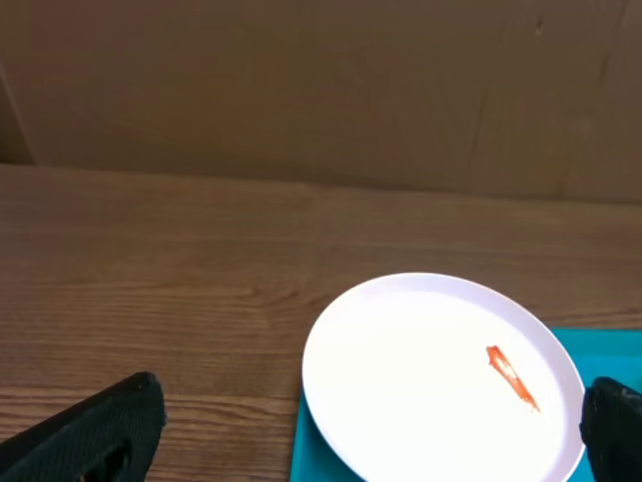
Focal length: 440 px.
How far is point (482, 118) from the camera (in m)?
0.571
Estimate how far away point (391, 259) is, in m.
0.459
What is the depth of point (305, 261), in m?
0.441
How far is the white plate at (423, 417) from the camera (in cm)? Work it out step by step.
True size ≈ 18.4 cm
Opposite edges: (302, 377), (579, 377)
Size in pixels = 579 - 302 = 277 px
Distance from the camera = focal length * true size / size in pixels = 440 * 18.4 / 277 = 29.2 cm
